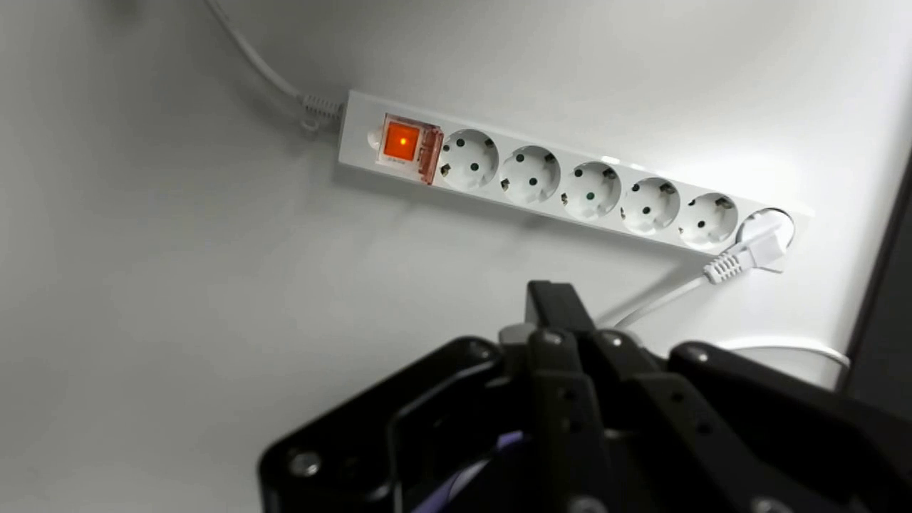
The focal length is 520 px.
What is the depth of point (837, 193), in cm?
39.5
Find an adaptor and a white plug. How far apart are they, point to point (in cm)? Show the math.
Adaptor: at (561, 181), depth ≈ 34.9 cm
White plug: at (765, 250), depth ≈ 35.0 cm
Gap across the image ≈ 14.4 cm
Depth gap = 35.0 − 34.9 = 0.1 cm
Total distance = √(gap across the image² + depth gap²) = √(14.4² + 0.1²) = 14.4 cm
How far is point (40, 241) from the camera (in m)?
0.401
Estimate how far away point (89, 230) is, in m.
0.398
